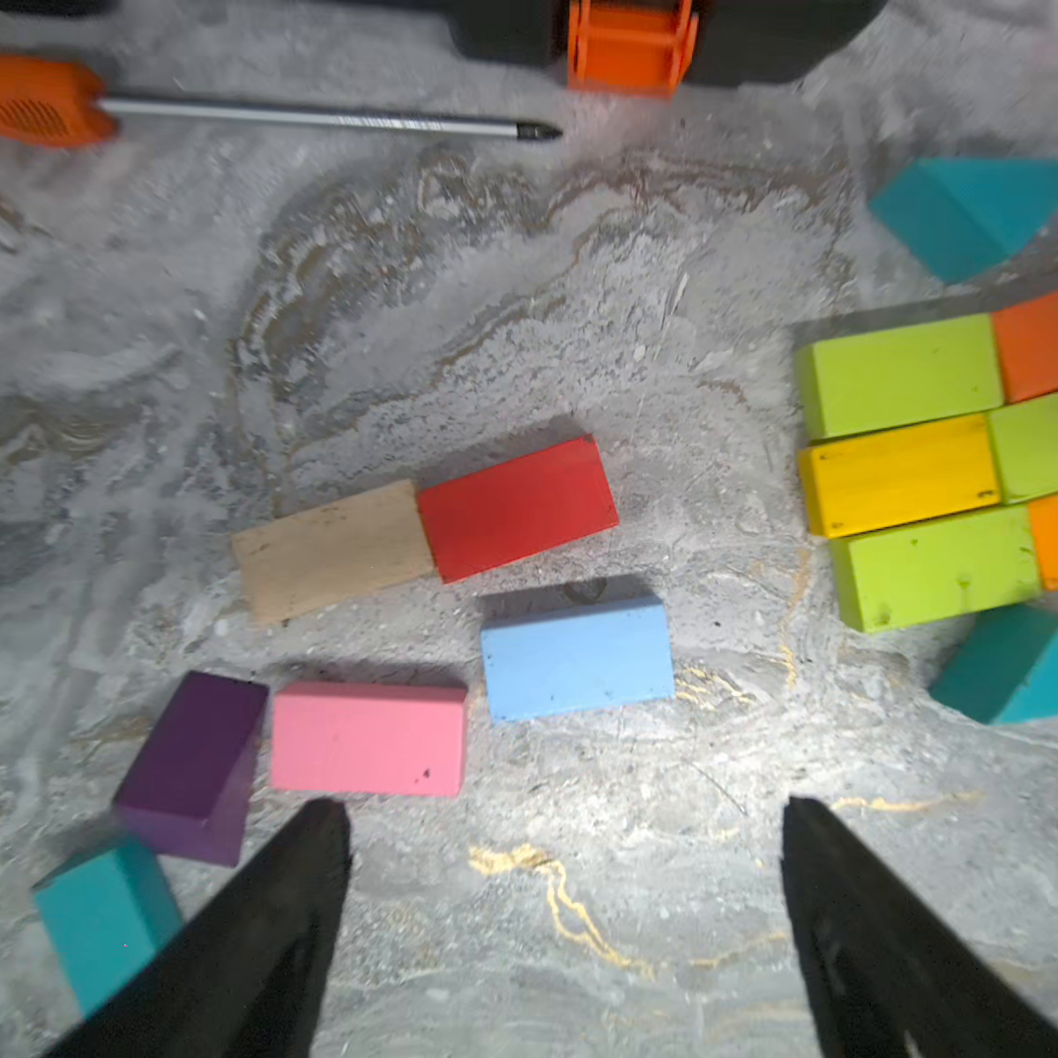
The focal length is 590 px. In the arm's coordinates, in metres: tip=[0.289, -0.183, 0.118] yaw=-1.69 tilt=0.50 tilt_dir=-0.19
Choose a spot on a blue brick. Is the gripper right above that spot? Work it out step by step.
Blue brick: at (593, 655)
Where the gripper would land: (554, 677)
Gap right in the image ~ 0.013 m
Gap up in the image ~ 0.007 m
Image right, in the arm's axes = (cos(yaw), sin(yaw)) = (cos(-1.69), sin(-1.69)) = (-0.119, -0.993)
Image up, in the arm's axes = (-sin(yaw), cos(yaw)) = (0.993, -0.119)
Move = gap right * image right + gap up * image up = 0.013 * (-0.119, -0.993) + 0.007 * (0.993, -0.119) = (0.005, -0.014) m
New position = tip + move = (0.289, -0.183) + (0.005, -0.014) = (0.294, -0.197) m
Length of the move = sqrt(0.005**2 + (-0.014)**2) = 0.015 m
Lined up (within 0.02 m)? 0.015 < 0.02, so yes
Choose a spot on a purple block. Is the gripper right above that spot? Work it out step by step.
Purple block: at (182, 799)
Where the gripper would land: (554, 677)
Gap right in the image ~ -0.111 m
Gap up in the image ~ -0.031 m
Image right, in the arm's axes = (cos(yaw), sin(yaw)) = (cos(-1.69), sin(-1.69)) = (-0.119, -0.993)
Image up, in the arm's axes = (-sin(yaw), cos(yaw)) = (0.993, -0.119)
Move = gap right * image right + gap up * image up = -0.111 * (-0.119, -0.993) + (-0.031) * (0.993, -0.119) = (-0.018, 0.114) m
New position = tip + move = (0.289, -0.183) + (-0.018, 0.114) = (0.271, -0.069) m
Length of the move = sqrt((-0.018)**2 + 0.114**2) = 0.115 m
Lined up (within 0.02 m)? 0.115 >= 0.02, so no
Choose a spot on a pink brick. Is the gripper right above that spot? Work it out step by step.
Pink brick: at (359, 736)
Where the gripper would land: (554, 677)
Gap right in the image ~ -0.062 m
Gap up in the image ~ -0.018 m
Image right, in the arm's axes = (cos(yaw), sin(yaw)) = (cos(-1.69), sin(-1.69)) = (-0.119, -0.993)
Image up, in the arm's axes = (-sin(yaw), cos(yaw)) = (0.993, -0.119)
Move = gap right * image right + gap up * image up = -0.062 * (-0.119, -0.993) + (-0.018) * (0.993, -0.119) = (-0.010, 0.064) m
New position = tip + move = (0.289, -0.183) + (-0.010, 0.064) = (0.279, -0.119) m
Length of the move = sqrt((-0.010)**2 + 0.064**2) = 0.065 m
Lined up (within 0.02 m)? 0.065 >= 0.02, so no
